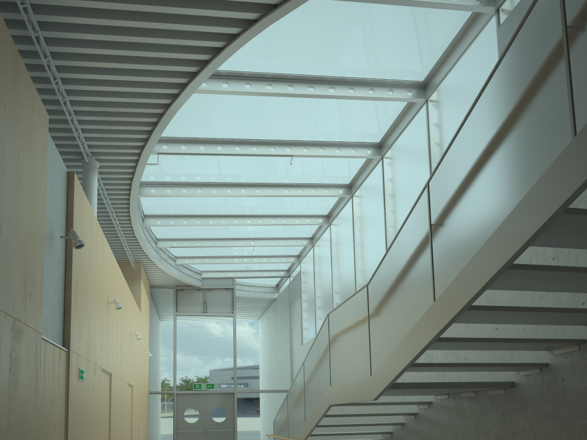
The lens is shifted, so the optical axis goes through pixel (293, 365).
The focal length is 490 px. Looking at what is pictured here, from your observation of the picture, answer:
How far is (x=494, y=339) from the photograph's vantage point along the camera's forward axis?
4.10 meters

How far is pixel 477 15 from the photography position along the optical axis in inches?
232

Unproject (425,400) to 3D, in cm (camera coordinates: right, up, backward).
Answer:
(195, -51, -720)

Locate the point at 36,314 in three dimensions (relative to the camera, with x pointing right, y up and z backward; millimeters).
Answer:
(-2215, 444, -4205)

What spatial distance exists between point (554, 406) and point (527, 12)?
3275 mm

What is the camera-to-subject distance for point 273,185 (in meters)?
10.2

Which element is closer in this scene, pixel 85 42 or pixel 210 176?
pixel 85 42

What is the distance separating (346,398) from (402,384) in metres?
1.04

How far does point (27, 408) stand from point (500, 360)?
15.6 ft

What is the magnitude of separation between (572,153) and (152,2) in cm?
437

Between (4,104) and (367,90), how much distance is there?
17.0 feet

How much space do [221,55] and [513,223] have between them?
427cm

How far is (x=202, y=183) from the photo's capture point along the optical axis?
9.82 meters

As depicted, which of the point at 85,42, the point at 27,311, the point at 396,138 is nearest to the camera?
the point at 27,311

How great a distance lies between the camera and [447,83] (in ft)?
21.8

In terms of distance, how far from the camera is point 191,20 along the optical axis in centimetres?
501

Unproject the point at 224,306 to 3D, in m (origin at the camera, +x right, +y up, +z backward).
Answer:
(-2.36, 2.02, -16.67)

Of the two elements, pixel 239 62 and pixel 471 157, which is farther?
pixel 239 62

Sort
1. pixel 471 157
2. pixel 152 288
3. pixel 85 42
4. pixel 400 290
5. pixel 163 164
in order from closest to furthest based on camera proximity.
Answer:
1. pixel 471 157
2. pixel 400 290
3. pixel 85 42
4. pixel 163 164
5. pixel 152 288

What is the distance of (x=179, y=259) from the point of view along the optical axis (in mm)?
14751

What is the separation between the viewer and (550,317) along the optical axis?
386 cm

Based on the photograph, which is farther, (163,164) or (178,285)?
(178,285)

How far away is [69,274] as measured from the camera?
5.46 meters
